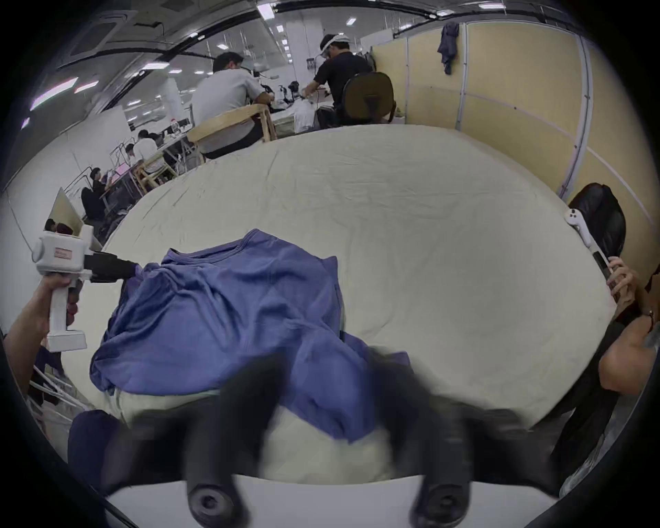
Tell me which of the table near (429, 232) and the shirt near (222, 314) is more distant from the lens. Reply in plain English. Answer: The table sits farther back.
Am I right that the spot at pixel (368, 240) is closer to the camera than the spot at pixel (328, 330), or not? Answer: no
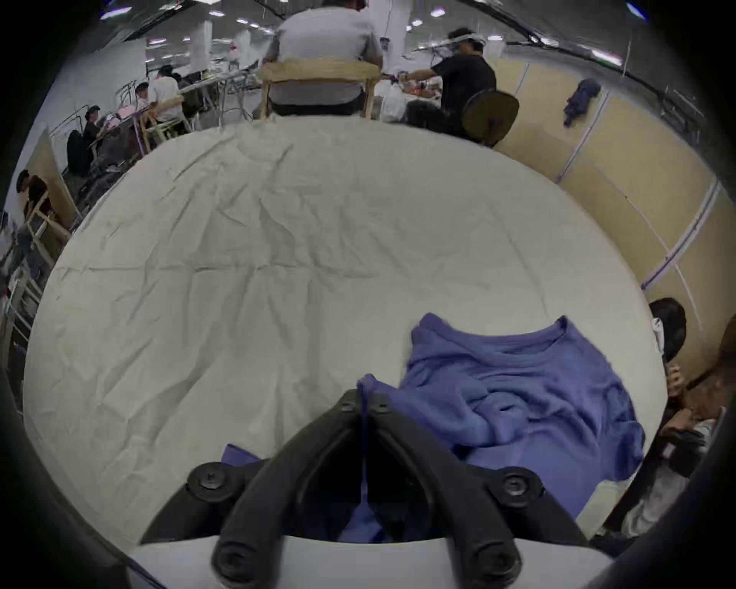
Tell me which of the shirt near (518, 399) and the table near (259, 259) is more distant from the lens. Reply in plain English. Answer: The table sits farther back.
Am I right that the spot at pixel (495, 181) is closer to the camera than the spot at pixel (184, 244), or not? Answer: no
